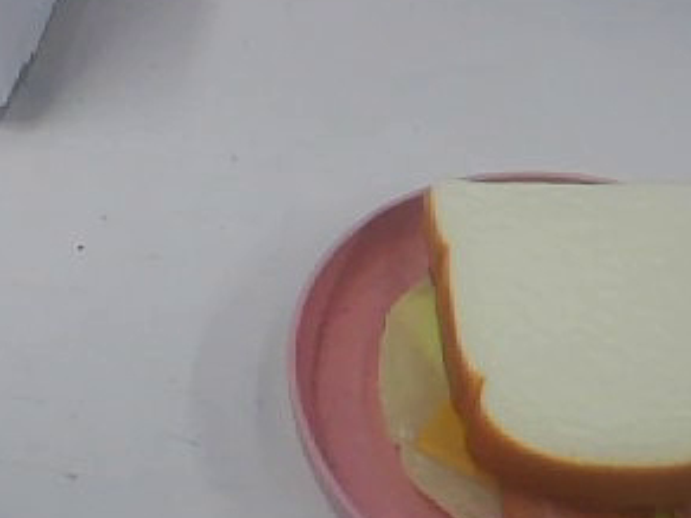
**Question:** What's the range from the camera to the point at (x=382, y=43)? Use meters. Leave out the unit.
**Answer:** 0.603

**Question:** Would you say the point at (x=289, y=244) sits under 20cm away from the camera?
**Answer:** no

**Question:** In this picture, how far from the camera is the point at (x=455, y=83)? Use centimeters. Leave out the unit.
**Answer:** 58.4

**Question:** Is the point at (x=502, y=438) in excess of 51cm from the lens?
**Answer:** no

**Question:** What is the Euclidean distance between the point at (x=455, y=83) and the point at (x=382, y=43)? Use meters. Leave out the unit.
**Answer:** 0.046

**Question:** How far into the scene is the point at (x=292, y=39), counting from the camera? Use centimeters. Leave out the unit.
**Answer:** 60.1

